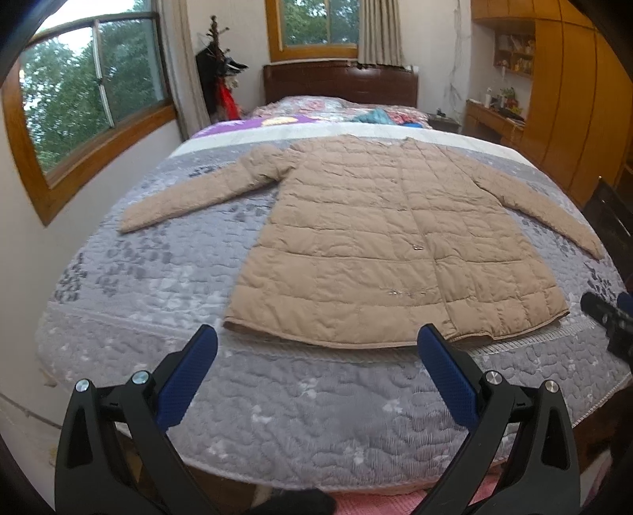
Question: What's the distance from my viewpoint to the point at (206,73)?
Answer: About 1.51m.

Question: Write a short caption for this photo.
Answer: Jacket spread out on a bed

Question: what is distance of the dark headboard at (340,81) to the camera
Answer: About 2.12m.

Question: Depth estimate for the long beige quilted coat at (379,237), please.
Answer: About 0.34m.

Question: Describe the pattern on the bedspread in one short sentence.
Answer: It has a quilted surface with floral and leafy designs.

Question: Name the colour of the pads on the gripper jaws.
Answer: Dark blue

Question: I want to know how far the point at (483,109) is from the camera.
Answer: About 1.81m.

